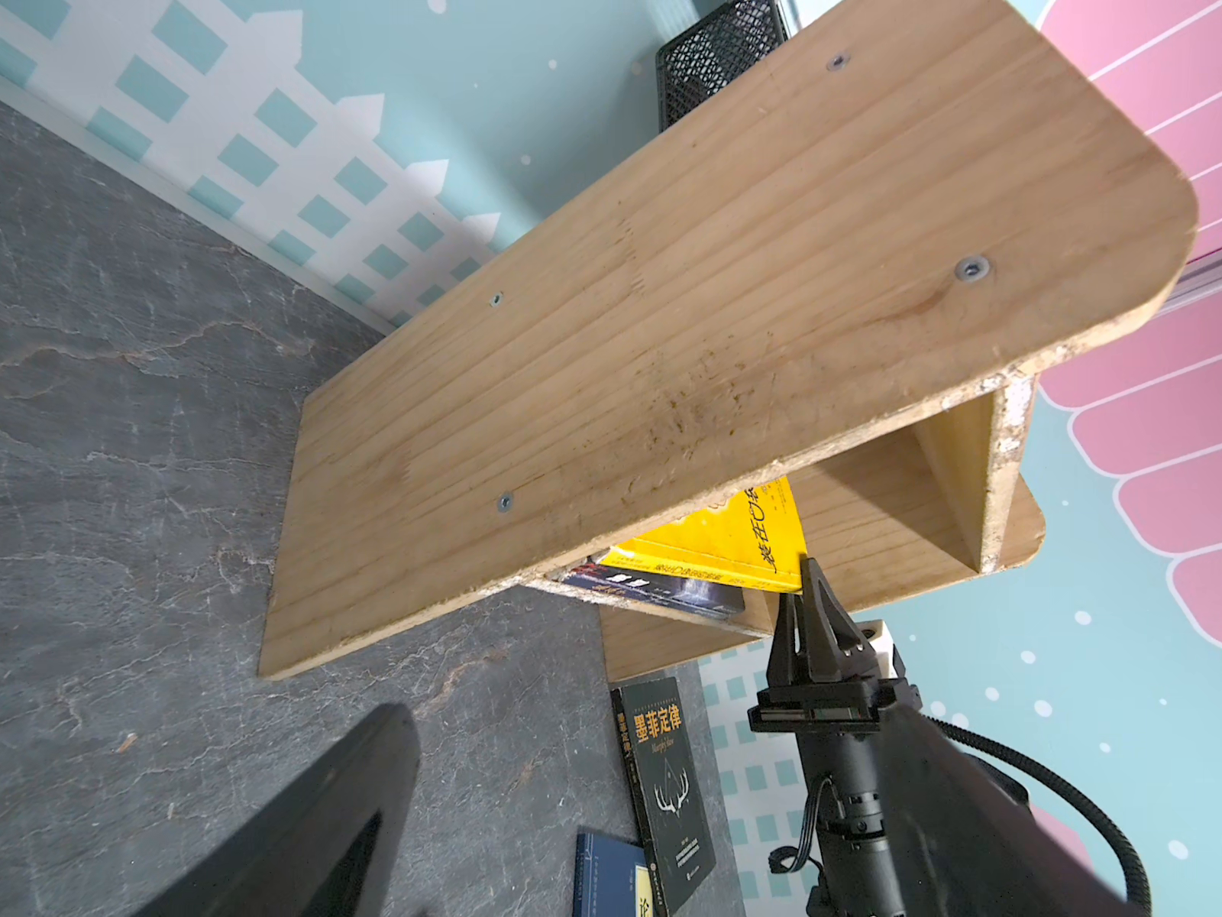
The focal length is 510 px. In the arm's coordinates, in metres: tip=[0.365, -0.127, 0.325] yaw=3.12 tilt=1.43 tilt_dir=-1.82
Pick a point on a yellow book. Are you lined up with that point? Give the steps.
Yellow book: pixel (738, 545)
Where the gripper would land if lowered vertically: left of the picture
Gap right in the picture ≈ 0.170 m
Gap up in the picture ≈ 0.163 m
Picture right, in the arm's axes = (cos(yaw), sin(yaw)) = (cos(3.12), sin(3.12)) = (-1.000, 0.022)
Picture up, in the arm's axes = (-sin(yaw), cos(yaw)) = (-0.022, -1.000)
Move = gap right × picture right + gap up × picture up = 0.170 × (-1.000, 0.022) + 0.163 × (-0.022, -1.000) = (-0.174, -0.159) m
Target = tip + move = (0.365, -0.127) + (-0.174, -0.159) = (0.191, -0.286) m
Length of the move = √((-0.174)² + (-0.159)²) = 0.236 m
Lined up (within 0.02 m)? 0.236 ≥ 0.02, so no
